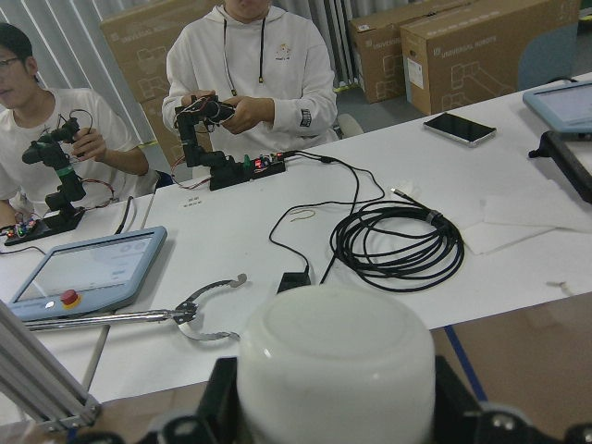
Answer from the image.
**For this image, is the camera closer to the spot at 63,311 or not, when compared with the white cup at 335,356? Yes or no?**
no

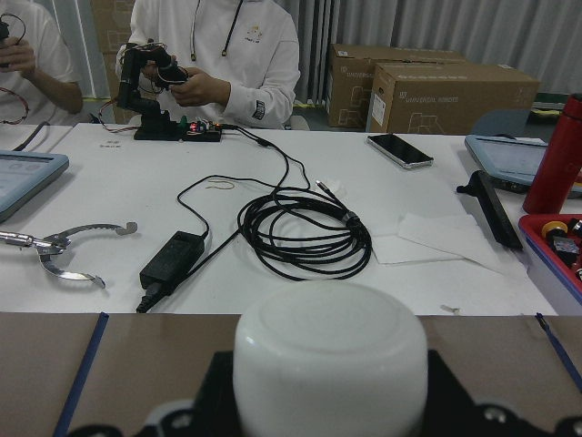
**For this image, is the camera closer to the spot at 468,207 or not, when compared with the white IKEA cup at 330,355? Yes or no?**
no

